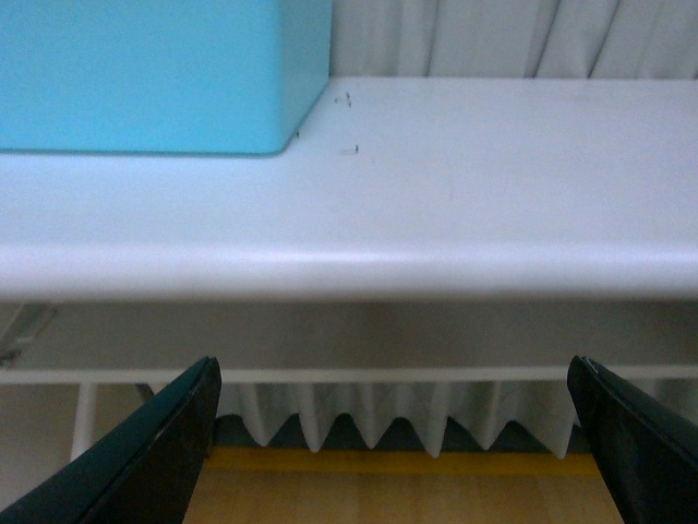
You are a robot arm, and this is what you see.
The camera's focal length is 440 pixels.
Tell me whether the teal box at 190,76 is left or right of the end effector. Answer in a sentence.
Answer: To reach the teal box at 190,76, the hand has to go left.
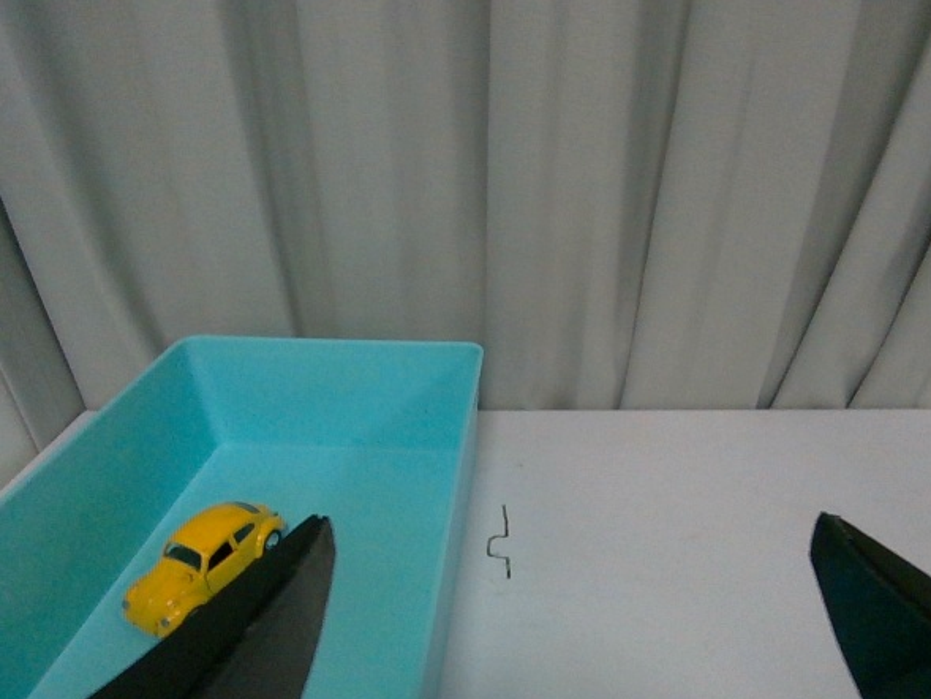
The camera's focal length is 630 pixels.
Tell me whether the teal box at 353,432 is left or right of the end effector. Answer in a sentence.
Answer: To reach the teal box at 353,432, the hand has to go left.
